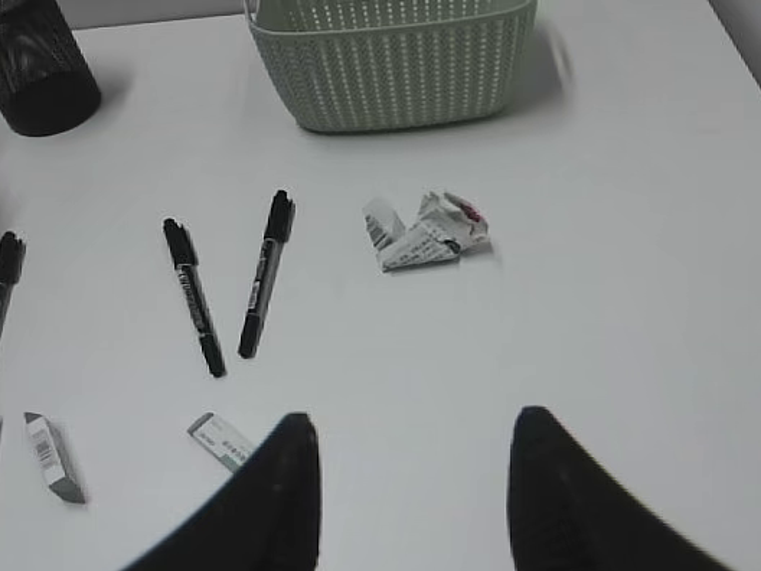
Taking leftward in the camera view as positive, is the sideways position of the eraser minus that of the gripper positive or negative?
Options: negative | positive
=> positive
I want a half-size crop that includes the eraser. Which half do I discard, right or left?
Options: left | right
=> right
